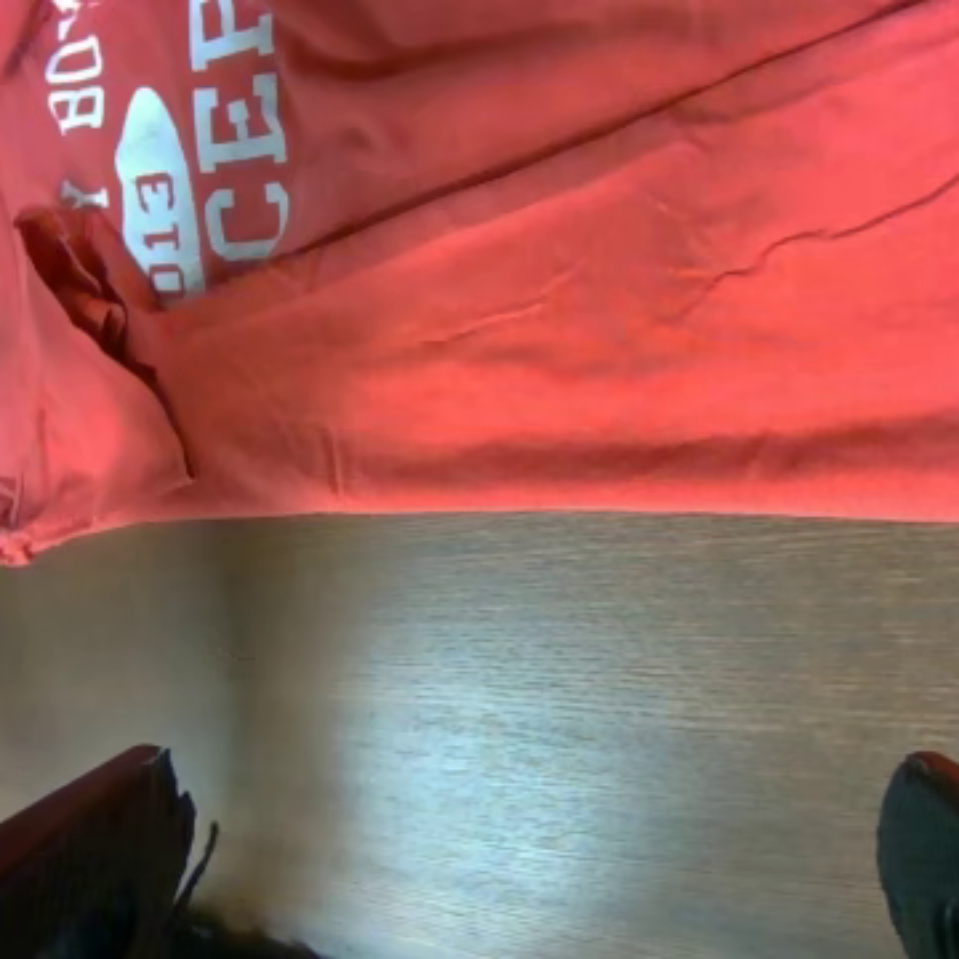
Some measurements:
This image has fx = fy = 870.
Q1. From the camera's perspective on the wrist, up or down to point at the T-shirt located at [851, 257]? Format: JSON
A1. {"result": "up"}

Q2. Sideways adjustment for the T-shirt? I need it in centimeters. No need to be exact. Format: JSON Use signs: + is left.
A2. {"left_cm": -8}

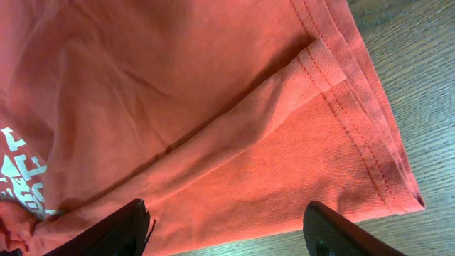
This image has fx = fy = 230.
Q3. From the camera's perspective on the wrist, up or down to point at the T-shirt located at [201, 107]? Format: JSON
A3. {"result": "up"}

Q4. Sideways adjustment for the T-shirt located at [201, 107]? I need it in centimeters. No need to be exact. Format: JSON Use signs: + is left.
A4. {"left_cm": 2}

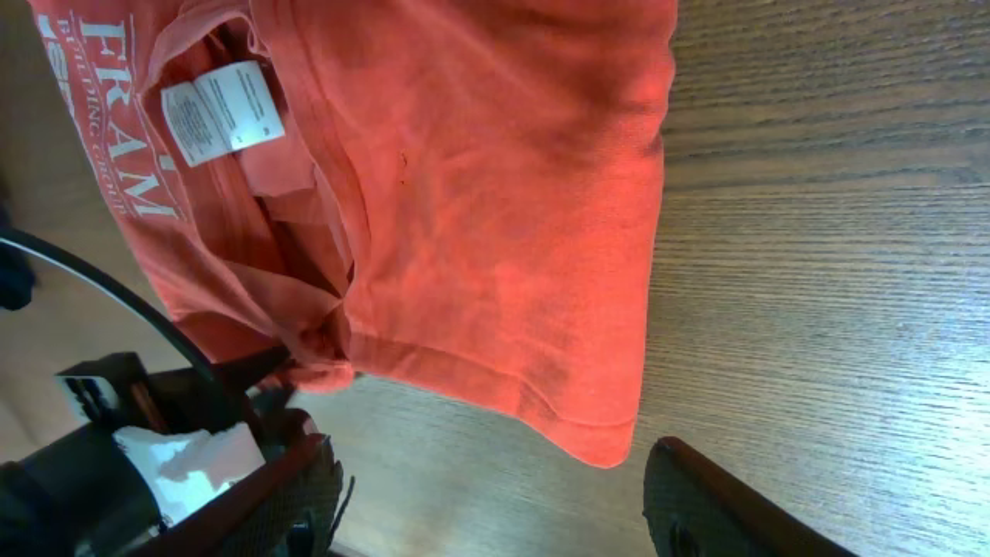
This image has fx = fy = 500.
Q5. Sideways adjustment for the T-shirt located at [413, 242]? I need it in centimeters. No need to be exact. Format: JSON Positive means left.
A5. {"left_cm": 3}

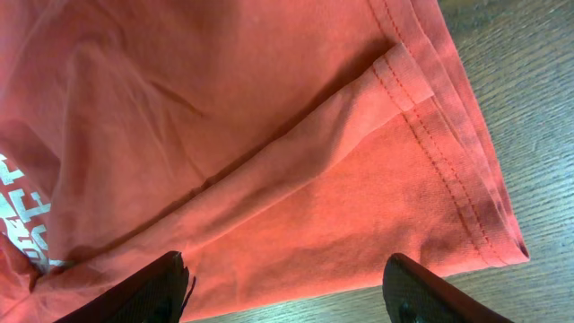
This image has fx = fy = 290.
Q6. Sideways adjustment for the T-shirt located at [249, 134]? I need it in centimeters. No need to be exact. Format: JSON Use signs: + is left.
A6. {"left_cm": 2}

